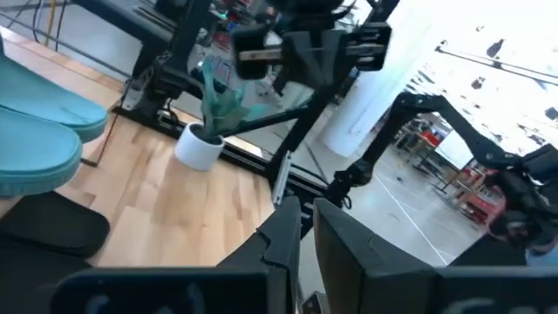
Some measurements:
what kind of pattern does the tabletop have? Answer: it has a wood grain pattern made of light brown strips.
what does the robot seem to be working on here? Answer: arranging footwear on a table
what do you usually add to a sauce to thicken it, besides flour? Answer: cornstarch
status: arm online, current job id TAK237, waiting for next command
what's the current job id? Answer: the current job id is TAK237.
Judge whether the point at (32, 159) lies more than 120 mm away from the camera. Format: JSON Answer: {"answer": true}
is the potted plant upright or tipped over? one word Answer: upright
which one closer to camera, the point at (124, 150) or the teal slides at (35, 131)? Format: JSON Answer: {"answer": "teal slides at (35, 131)"}
